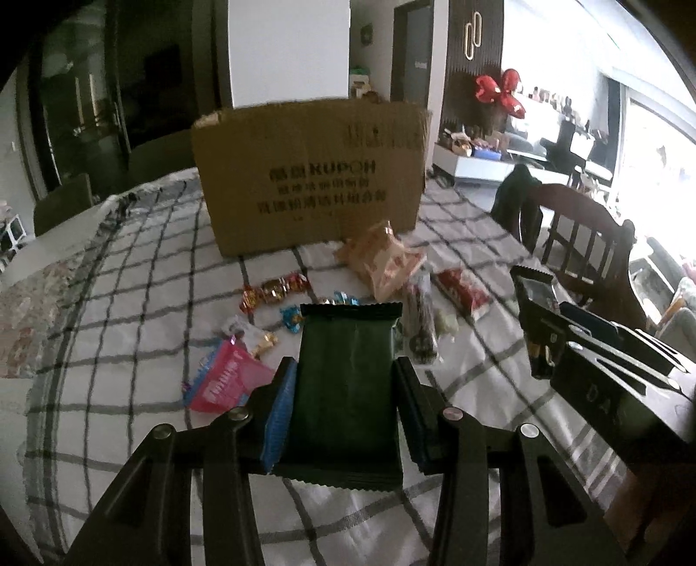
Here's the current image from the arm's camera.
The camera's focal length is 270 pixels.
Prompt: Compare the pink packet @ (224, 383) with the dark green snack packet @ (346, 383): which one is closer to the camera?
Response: The dark green snack packet.

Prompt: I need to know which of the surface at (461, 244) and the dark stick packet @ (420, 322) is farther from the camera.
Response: The surface at (461, 244).

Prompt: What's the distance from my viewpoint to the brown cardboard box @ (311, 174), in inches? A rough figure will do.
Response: 9 inches.

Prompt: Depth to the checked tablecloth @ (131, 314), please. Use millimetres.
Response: 219 millimetres.

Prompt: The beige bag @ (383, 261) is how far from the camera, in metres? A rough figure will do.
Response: 0.23 metres.

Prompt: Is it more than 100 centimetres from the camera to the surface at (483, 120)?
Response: Yes.

